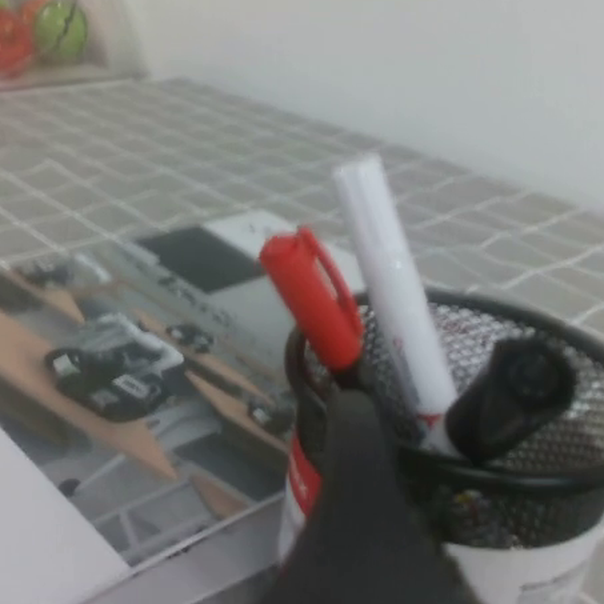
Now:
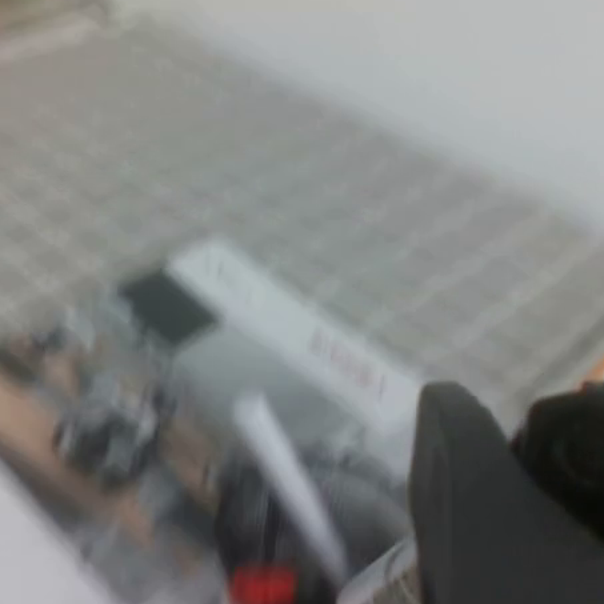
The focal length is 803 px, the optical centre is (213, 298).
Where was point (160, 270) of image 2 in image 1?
[195, 227]
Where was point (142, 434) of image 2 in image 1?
[166, 359]
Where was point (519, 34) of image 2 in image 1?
[598, 32]
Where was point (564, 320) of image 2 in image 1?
out of view
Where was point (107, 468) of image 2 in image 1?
[115, 393]
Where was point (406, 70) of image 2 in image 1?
[467, 92]
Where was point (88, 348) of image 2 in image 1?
[104, 280]
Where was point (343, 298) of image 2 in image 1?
hidden
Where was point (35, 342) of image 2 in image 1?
[38, 269]
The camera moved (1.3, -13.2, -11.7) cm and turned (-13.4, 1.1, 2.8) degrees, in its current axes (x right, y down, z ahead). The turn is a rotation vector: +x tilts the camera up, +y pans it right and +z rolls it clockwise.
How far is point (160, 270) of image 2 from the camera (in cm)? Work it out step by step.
In image 1: (195, 227)
Lens distortion: small
With the camera's turn undone = (195, 227) rotated by (13.4, -1.1, -2.8) degrees = (170, 31)
Parallax in y = 31 − 270 = -239 px
Pixels from centre = 31 − 298 = -267 px
Depth = (focal length × move down − pixels from centre × move ahead) ÷ parallax = (803 × (-13.2) − (-267) × (-11.7)) ÷ (-239) = (-10599.6 − 3123.9) ÷ (-239) = -13723.5 ÷ (-239) = 57.4 cm
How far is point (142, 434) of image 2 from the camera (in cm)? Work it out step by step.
In image 1: (166, 359)
Lens distortion: small
With the camera's turn undone = (166, 359) rotated by (13.4, -1.1, -2.8) degrees = (148, 173)
Parallax in y = 173 − 434 = -261 px
Pixels from centre = 173 − 298 = -125 px
Depth = (focal length × move down − pixels from centre × move ahead) ÷ parallax = (803 × (-13.2) − (-125) × (-11.7)) ÷ (-261) = (-10599.6 − 1462.5) ÷ (-261) = -12062.1 ÷ (-261) = 46.2 cm
